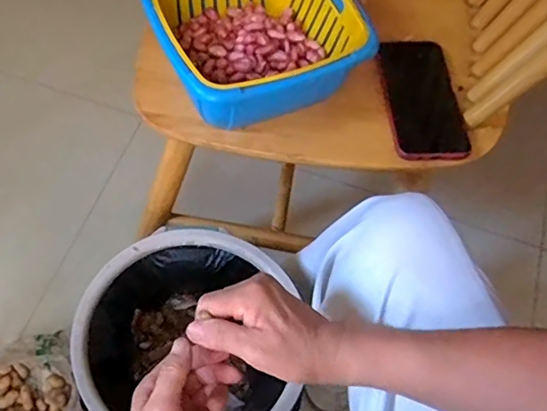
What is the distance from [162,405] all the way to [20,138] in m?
0.82

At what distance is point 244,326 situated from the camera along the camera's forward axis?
1.274 feet

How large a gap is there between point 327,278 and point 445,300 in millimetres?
116

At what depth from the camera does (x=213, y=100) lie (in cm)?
49.0

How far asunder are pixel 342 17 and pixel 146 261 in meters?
0.36

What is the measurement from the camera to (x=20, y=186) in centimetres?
95.7

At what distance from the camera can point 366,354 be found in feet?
1.25

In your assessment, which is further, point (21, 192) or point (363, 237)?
point (21, 192)

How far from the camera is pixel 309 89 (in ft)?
1.74

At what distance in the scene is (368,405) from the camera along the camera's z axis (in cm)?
46.5

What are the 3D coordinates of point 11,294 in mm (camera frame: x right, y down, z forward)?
(-452, 152, 860)

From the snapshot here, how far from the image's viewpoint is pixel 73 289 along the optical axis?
0.83 m

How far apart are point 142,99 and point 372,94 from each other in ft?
0.83

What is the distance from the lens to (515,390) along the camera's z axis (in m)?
0.36

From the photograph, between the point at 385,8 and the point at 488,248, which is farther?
the point at 488,248

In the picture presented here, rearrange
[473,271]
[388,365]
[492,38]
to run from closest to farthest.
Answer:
[388,365]
[473,271]
[492,38]

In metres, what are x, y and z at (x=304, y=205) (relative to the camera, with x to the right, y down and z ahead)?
(0.054, 0.002, 0.977)

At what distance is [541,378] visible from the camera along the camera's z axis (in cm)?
35.5

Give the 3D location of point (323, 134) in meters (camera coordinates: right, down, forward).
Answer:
(0.052, -0.075, 0.582)

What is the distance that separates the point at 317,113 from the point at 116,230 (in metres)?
0.43

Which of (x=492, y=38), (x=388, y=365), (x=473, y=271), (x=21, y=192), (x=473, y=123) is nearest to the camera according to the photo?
(x=388, y=365)

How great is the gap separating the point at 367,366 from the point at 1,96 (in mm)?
985

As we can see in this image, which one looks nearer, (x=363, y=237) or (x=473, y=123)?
(x=363, y=237)
